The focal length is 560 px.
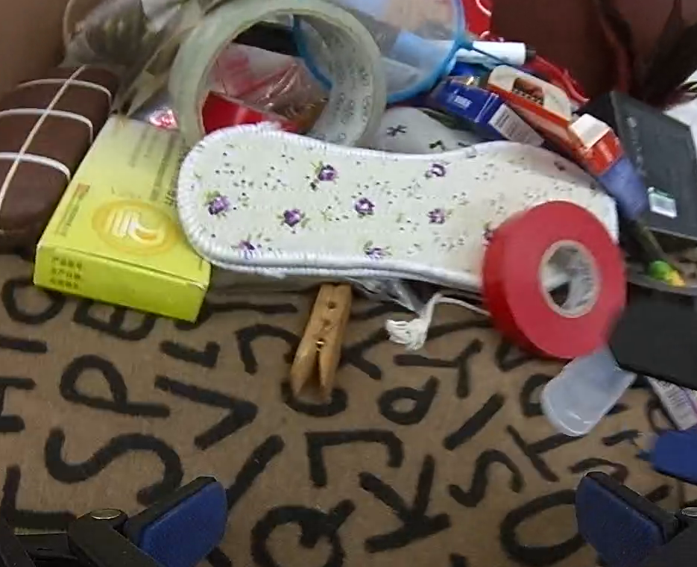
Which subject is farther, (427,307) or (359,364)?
(427,307)

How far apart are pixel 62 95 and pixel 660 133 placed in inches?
14.99

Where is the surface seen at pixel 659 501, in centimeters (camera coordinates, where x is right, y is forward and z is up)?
(12.6, 18.9, -8.7)

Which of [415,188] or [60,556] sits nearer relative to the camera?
[60,556]

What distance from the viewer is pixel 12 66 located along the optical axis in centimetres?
24.3

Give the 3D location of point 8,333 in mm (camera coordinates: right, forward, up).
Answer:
(-124, 174, -14)

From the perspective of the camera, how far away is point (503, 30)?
17.60 inches

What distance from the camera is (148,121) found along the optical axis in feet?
0.890

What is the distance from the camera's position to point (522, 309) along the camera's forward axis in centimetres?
23.1

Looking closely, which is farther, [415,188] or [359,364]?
[415,188]

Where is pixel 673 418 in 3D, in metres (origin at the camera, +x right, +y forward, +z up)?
(0.161, 0.238, -0.065)

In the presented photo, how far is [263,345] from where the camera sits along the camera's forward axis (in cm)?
20.8

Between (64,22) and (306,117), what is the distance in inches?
7.10

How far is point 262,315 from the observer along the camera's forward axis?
221 mm

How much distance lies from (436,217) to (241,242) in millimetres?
88

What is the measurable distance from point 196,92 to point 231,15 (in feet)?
0.120

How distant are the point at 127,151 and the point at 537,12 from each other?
378mm

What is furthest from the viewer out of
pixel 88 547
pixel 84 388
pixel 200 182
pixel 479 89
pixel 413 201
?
pixel 479 89

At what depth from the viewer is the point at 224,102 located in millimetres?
241

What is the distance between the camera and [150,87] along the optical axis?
252mm

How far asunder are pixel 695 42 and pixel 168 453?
475 mm

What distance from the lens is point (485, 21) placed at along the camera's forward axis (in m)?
0.418

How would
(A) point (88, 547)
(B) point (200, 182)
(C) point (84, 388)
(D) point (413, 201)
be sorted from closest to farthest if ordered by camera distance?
(A) point (88, 547), (C) point (84, 388), (B) point (200, 182), (D) point (413, 201)
